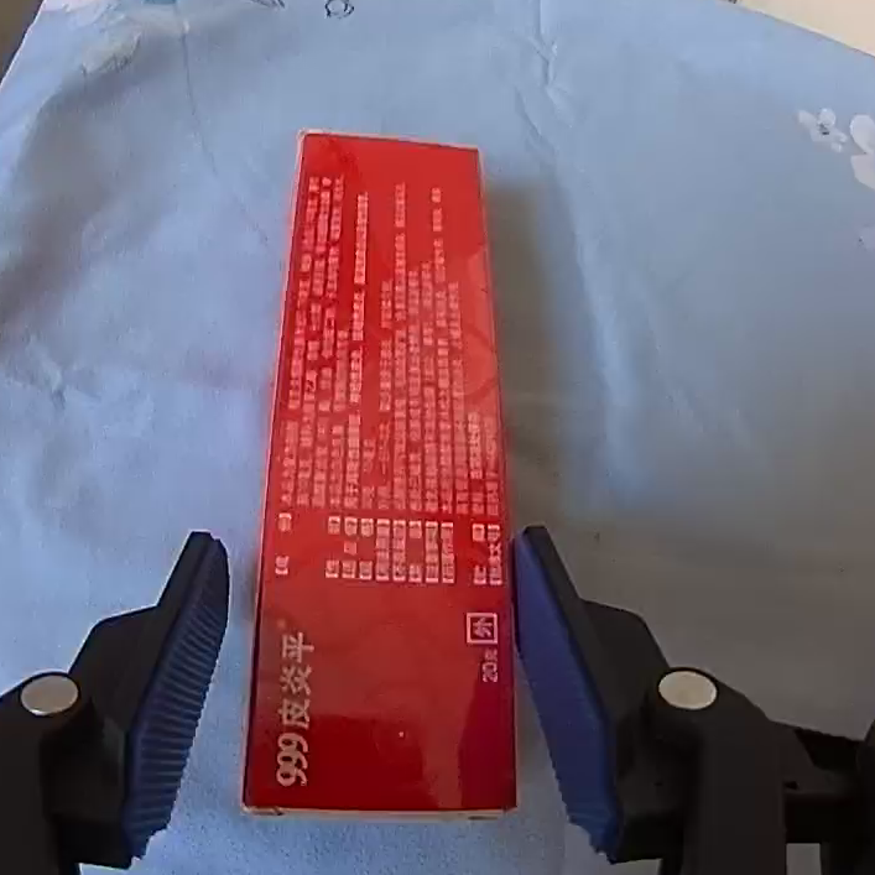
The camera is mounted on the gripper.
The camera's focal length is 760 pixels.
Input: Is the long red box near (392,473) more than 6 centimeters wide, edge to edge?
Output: no
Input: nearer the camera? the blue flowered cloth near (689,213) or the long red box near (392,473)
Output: Closer: the long red box
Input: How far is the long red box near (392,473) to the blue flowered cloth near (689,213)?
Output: That's roughly 0.133 meters.
